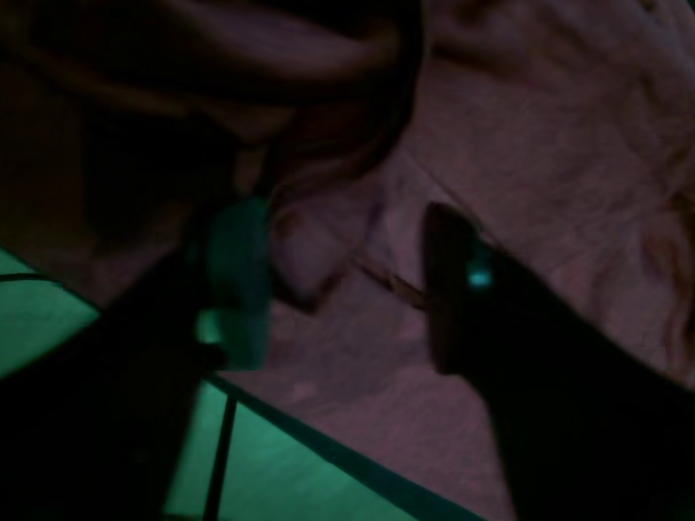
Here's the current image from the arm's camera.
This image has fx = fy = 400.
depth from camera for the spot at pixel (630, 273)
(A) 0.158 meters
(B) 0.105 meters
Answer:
A
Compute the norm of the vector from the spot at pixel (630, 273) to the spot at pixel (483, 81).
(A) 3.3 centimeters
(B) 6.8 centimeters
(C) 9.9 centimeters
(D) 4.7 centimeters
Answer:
C
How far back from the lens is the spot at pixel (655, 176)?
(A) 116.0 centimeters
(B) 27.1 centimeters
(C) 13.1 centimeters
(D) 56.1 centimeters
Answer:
C
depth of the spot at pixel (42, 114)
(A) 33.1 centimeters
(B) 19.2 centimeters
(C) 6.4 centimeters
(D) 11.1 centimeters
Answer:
D
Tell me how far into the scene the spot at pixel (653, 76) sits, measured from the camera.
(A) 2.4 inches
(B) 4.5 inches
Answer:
B
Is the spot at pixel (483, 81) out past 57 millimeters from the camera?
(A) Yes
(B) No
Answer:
A
